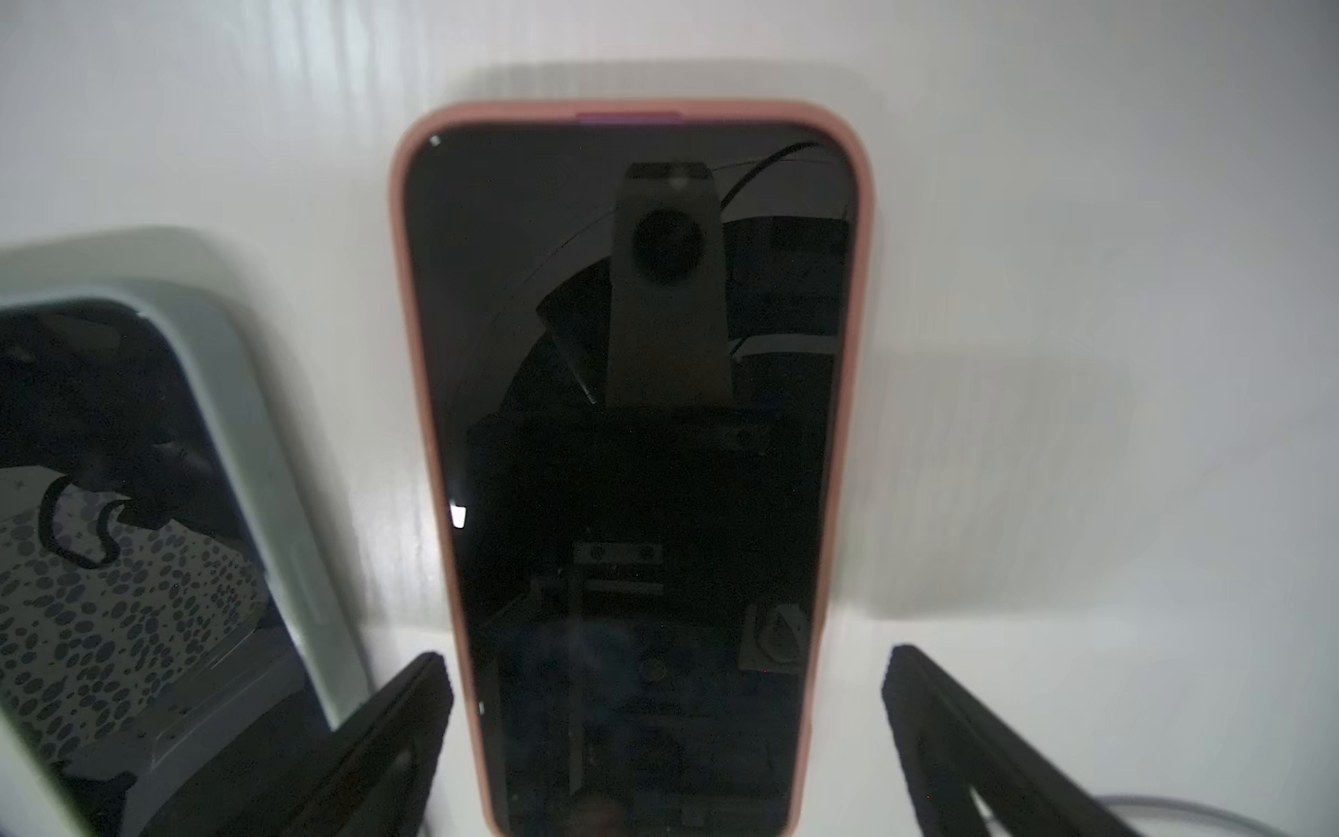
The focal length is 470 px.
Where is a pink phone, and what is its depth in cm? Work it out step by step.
Pixel: (630, 363)
Opposite edges: (430, 469), (841, 467)
Size in the image = √((841 − 430)² + (469 − 467)²) = 411 px
Physical size ≈ 7.7 cm
Depth = focal length × physical size ÷ size in the image = 470 × 7.7 ÷ 411 = 8.8 cm
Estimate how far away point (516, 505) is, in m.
0.09
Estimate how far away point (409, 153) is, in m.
0.07
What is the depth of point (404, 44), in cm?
7.5
